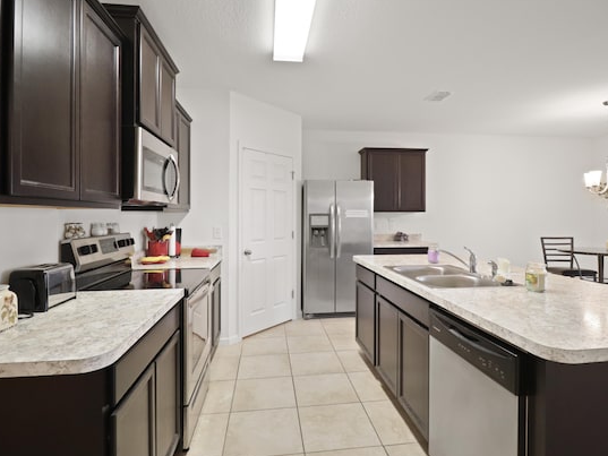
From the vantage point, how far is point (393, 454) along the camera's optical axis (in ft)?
6.20

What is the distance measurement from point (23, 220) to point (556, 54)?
381cm

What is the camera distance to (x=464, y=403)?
141 centimetres

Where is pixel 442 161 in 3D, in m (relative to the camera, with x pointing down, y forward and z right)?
(-1.04, 5.63, 2.16)

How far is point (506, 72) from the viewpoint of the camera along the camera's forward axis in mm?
3276

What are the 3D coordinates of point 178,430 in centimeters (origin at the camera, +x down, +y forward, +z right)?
(103, 184, -64)

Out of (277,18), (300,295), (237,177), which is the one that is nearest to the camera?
(277,18)

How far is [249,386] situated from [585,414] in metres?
2.15

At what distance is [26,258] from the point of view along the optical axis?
1.68 m

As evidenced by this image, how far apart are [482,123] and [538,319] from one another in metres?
4.51

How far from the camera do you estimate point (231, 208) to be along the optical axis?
3646 millimetres

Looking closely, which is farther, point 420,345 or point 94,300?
point 420,345

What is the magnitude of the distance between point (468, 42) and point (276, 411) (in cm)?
296

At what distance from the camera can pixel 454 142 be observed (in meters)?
5.66

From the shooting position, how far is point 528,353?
44.6 inches

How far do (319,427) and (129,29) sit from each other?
2.51 metres

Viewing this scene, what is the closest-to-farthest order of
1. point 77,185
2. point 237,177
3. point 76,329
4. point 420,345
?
point 76,329 → point 77,185 → point 420,345 → point 237,177

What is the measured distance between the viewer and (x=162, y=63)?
243 cm

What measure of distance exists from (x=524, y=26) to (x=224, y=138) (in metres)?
2.63

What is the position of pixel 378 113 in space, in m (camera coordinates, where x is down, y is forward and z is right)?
(-1.43, 4.56, 0.94)

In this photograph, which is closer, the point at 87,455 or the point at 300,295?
the point at 87,455

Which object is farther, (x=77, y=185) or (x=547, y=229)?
(x=547, y=229)

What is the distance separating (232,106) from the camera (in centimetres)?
369
